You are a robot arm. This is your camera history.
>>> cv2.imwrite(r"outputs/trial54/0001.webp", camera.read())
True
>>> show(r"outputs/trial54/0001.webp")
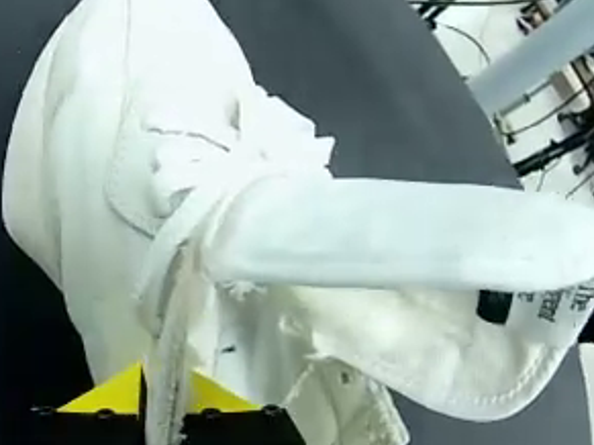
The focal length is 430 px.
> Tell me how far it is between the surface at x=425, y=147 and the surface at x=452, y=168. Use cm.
3.6
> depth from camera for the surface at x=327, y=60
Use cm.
34.0
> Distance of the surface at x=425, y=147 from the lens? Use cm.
37.0
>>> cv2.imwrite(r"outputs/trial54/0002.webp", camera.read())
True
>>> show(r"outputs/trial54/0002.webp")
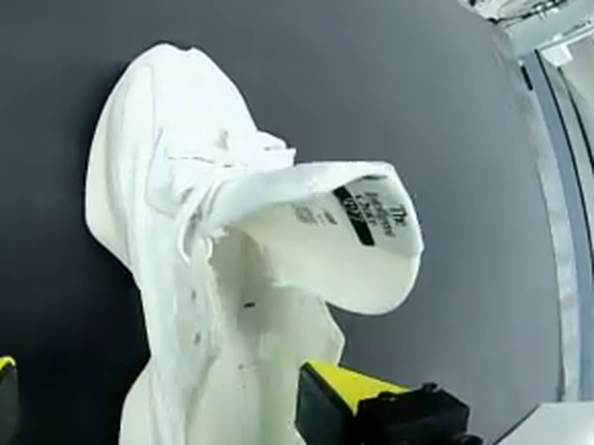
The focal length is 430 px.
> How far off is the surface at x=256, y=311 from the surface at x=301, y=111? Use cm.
18.0
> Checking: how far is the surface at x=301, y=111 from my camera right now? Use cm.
34.9
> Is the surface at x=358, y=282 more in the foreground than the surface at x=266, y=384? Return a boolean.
true
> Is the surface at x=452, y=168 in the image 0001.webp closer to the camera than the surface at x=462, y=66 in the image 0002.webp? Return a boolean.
true
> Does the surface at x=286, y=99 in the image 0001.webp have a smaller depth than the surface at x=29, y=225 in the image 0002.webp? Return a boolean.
false
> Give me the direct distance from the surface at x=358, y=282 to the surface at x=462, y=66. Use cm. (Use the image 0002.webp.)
54.9
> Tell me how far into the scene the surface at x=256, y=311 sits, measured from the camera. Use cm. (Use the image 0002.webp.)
24.0
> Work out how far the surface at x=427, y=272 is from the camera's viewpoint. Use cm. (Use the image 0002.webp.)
40.6
